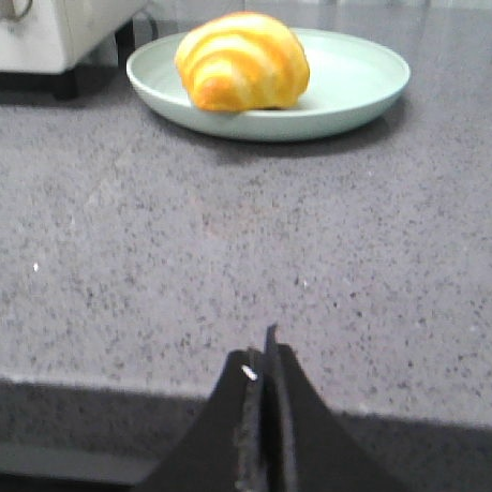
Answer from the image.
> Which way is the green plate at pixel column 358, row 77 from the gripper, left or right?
right
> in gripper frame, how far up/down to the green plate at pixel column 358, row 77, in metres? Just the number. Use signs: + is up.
0.048
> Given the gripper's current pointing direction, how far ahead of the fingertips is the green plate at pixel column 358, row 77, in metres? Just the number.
0.327
